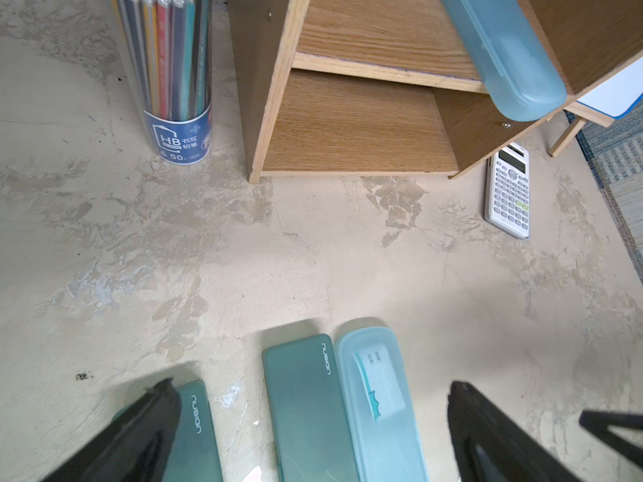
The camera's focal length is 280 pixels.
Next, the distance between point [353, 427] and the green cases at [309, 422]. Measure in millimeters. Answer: 48 millimetres
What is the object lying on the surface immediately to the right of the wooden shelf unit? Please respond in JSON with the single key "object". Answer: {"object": "white calculator"}
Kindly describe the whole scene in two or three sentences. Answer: A wooden shelf unit stands on a worn, pale surface, with a light blue case resting on it and a clear tube of pencils to its left. A white calculator lies to the right of the shelf, while dark green cases and another light blue case lie in the foreground. Dark gripper fingers intrude at the bottom of the view.
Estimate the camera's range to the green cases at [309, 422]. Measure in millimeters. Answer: 256 millimetres
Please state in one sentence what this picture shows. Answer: The picture shows a mottled pale surface holding stationery items and a small wooden shelf, with dark gripper fingers visible along the lower edge.
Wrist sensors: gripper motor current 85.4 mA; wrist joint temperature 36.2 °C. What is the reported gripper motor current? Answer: The reported gripper motor current is 85.4 mA.
